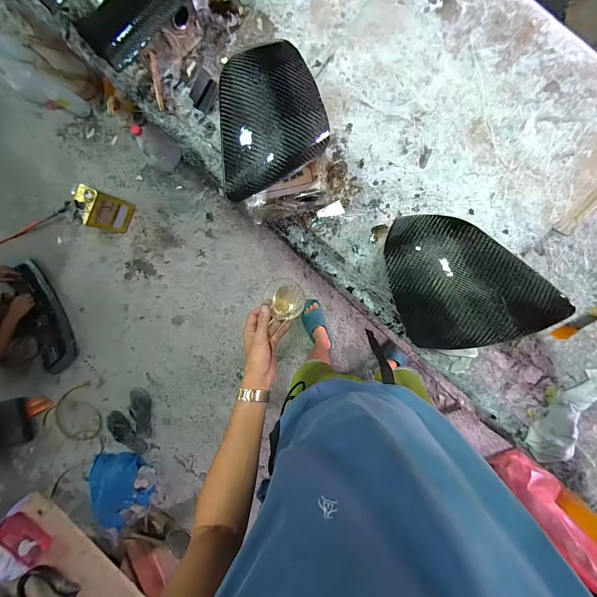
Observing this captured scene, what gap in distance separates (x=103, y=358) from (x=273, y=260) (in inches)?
40.39

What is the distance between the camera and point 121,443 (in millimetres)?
1521

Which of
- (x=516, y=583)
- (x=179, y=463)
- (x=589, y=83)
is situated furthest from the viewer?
(x=179, y=463)

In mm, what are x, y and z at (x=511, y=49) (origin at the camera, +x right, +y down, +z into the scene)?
(410, -480, 551)

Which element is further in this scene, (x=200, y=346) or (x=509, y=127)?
(x=200, y=346)

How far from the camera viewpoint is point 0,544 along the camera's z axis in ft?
3.911

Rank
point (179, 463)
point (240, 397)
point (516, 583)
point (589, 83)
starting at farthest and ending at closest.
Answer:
point (179, 463), point (589, 83), point (240, 397), point (516, 583)

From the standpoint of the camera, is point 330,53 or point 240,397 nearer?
point 240,397

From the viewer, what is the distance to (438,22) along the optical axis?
0.572m

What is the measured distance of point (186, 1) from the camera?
56.9 cm

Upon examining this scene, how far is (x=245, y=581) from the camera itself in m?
0.203

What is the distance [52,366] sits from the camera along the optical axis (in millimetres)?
1516

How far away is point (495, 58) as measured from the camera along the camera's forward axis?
556 millimetres

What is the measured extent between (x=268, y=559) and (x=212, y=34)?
921mm

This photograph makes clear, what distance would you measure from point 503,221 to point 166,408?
1.594m

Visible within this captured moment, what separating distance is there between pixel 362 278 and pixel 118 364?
4.685 ft

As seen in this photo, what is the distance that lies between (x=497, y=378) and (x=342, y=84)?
68.5 centimetres

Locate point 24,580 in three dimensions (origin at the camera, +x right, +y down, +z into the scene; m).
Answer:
(-1.125, 1.156, 1.174)

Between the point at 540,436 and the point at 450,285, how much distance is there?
403mm

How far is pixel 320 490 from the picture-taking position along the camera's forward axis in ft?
0.891

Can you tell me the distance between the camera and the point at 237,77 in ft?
1.304

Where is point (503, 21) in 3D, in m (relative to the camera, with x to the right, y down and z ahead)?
(0.396, -0.535, 0.553)

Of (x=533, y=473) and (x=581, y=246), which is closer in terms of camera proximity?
(x=581, y=246)
